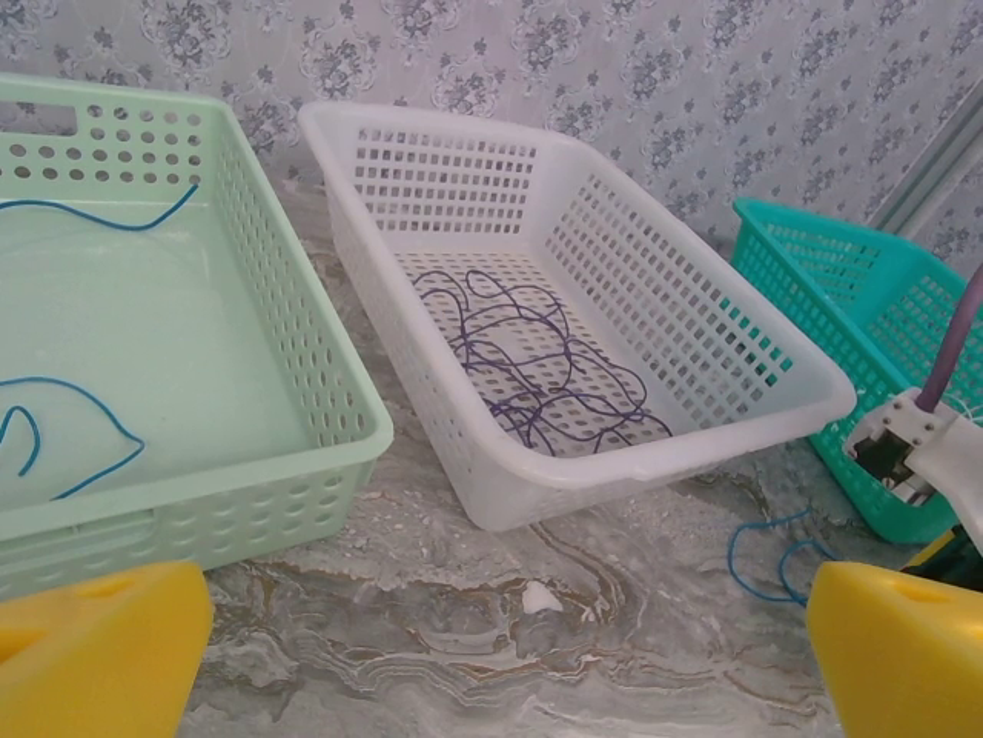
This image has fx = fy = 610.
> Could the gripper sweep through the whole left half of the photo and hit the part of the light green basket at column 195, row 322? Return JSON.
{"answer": "yes"}
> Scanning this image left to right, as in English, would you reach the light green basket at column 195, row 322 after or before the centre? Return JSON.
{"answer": "before"}
